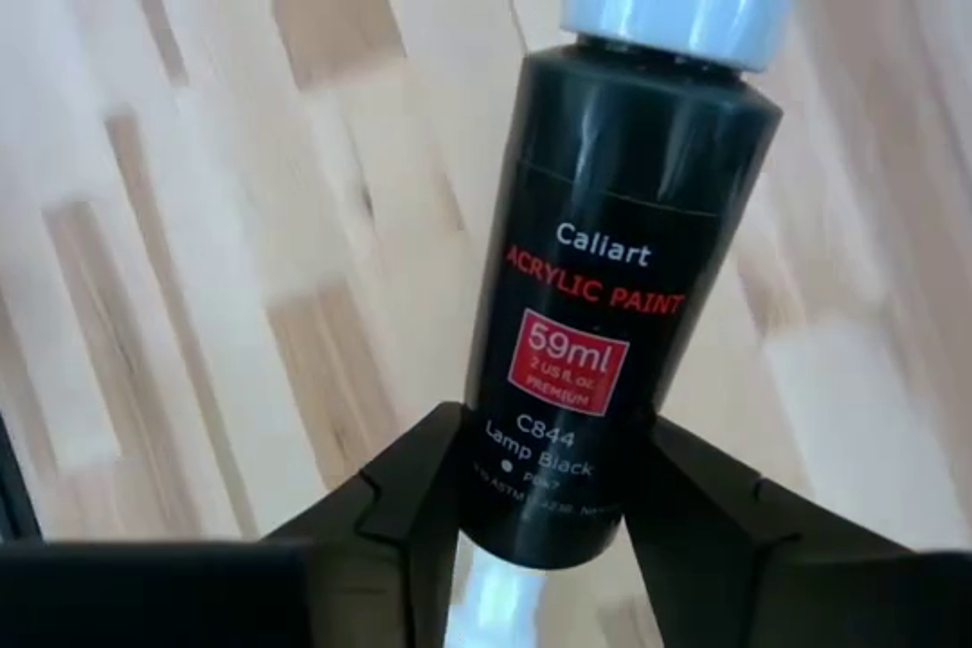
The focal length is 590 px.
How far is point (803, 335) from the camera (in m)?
0.203
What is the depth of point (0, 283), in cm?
26.0
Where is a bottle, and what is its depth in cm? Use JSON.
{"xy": [641, 119], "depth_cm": 6.5}
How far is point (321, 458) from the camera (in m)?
0.238
